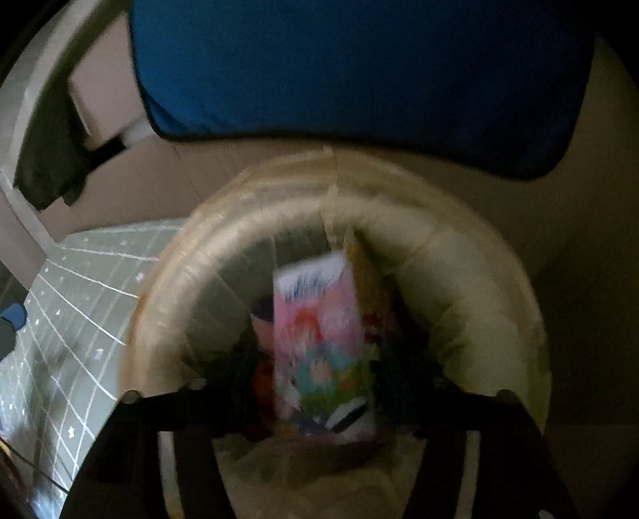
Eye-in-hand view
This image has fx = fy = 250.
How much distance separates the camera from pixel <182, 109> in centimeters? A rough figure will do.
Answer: about 15 cm
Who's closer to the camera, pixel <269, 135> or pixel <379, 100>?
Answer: pixel <379, 100>
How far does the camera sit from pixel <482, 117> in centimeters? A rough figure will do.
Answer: about 11 cm
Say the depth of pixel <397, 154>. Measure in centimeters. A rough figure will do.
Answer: about 16 cm
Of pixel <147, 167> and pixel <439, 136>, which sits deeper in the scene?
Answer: pixel <147, 167>
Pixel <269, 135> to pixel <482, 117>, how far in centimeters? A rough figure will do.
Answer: about 16 cm
